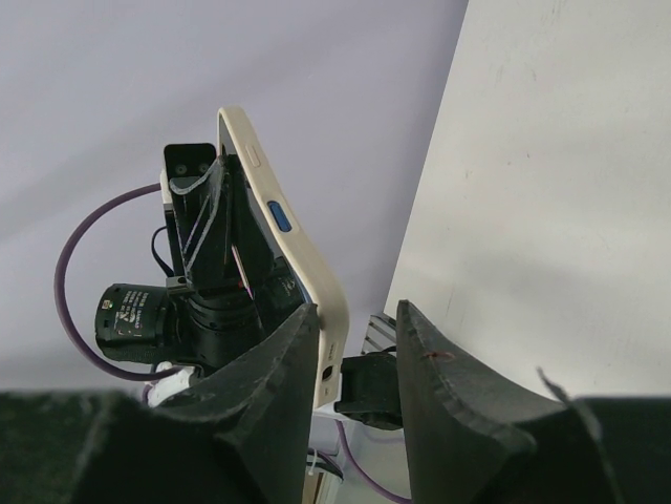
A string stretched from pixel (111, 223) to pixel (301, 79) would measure 0.384 m.
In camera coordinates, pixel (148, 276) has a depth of 0.746 m.
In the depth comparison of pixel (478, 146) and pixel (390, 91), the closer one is pixel (478, 146).
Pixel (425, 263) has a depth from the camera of 0.719 m.
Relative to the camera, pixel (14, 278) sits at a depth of 0.696 m.
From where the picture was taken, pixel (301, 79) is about 0.771 m away.
